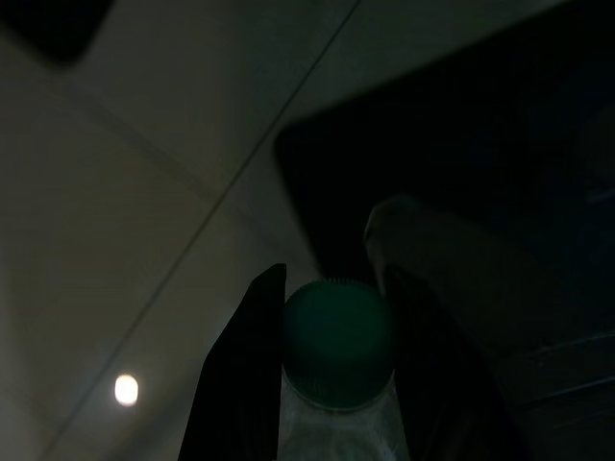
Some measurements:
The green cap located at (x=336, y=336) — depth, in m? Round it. I'd say 0.08 m.
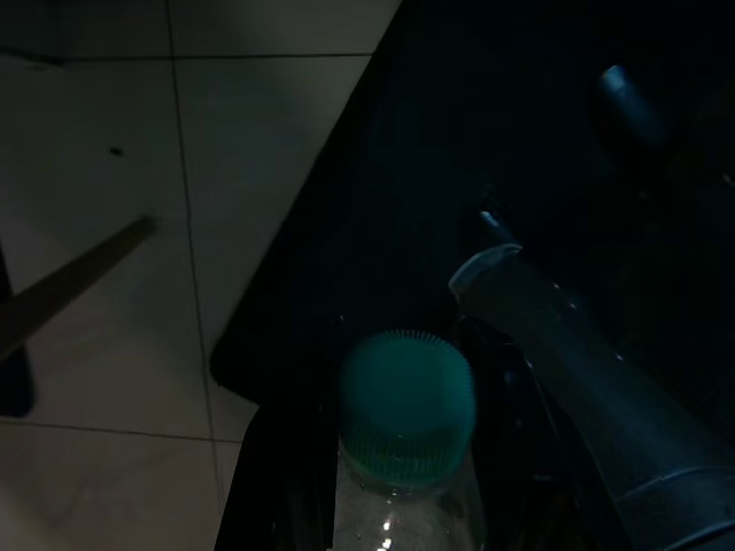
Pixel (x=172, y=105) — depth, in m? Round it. I'd say 0.61 m.
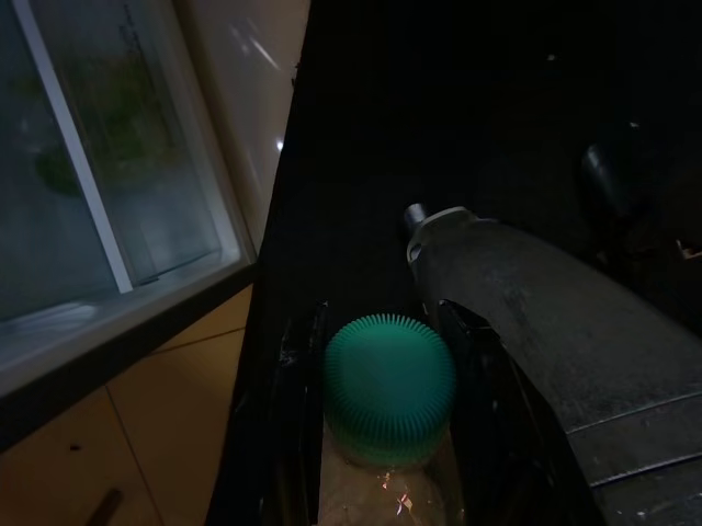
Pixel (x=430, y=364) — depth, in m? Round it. I'd say 0.09 m.
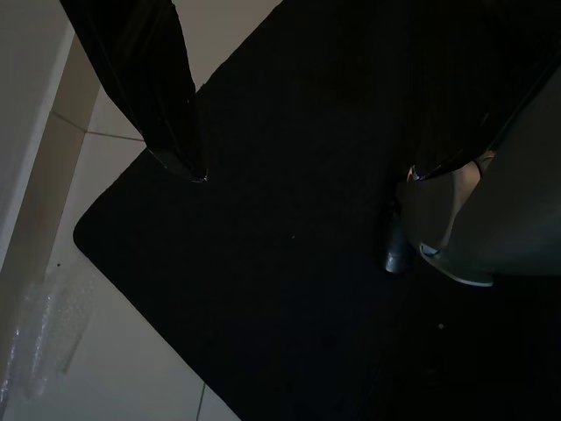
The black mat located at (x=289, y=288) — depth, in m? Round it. I'd say 0.55 m.
